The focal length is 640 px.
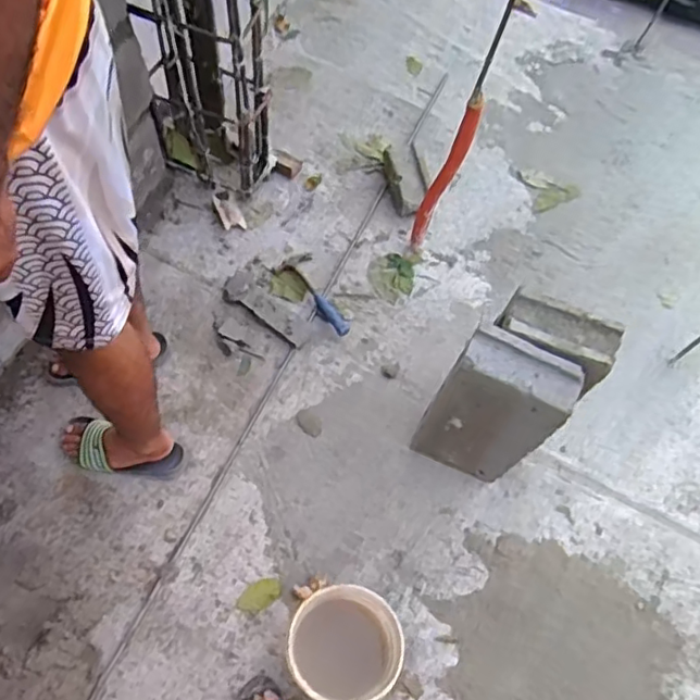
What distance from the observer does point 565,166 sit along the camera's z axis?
1.941 metres

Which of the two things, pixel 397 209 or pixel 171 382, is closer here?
pixel 171 382

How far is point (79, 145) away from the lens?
0.716 m

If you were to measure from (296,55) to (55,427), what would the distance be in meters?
1.368

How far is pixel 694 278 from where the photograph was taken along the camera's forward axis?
180.5 centimetres

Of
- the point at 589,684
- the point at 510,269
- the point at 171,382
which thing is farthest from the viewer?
the point at 510,269

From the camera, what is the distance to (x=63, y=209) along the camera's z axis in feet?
2.374

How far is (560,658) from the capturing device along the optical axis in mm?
1264

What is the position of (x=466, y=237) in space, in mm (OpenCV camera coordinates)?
(303, -292, 1771)

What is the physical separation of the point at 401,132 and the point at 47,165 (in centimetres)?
141.6

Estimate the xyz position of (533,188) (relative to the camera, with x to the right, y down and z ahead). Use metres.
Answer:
(0.501, -0.441, 1.890)

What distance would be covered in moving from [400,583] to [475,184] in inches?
43.75

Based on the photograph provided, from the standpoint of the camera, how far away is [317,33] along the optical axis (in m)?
2.143

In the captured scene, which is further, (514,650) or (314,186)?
(314,186)

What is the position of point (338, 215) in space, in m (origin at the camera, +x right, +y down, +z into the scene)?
(-0.037, -0.355, 1.759)

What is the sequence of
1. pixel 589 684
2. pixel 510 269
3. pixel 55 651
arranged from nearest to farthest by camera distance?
pixel 55 651
pixel 589 684
pixel 510 269

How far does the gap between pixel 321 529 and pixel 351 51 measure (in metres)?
1.537

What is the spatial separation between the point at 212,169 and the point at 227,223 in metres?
0.150

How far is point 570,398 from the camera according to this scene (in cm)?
110.7

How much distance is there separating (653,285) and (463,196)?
1.792ft

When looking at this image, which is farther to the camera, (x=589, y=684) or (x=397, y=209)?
(x=397, y=209)

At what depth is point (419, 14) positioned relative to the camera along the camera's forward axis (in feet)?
7.203

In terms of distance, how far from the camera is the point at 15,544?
1.239 m
